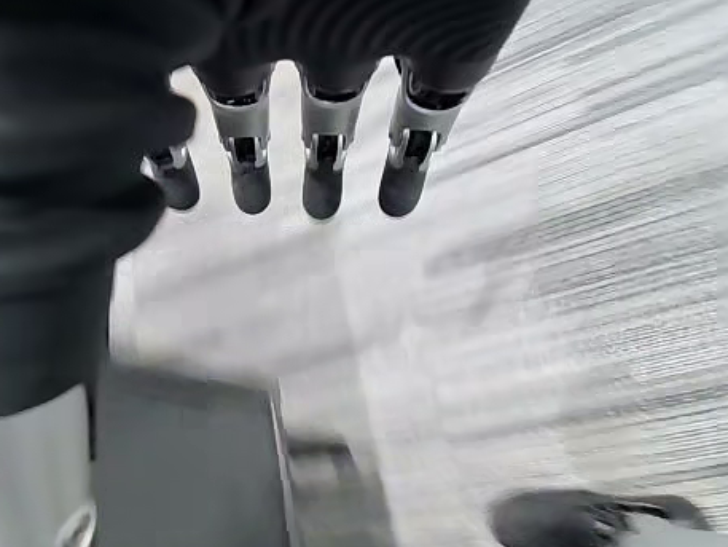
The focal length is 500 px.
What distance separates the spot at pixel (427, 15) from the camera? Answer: roughly 3 in
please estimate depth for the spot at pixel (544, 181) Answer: roughly 25 in
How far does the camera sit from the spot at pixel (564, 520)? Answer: roughly 20 in
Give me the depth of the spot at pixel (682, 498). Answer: roughly 20 in
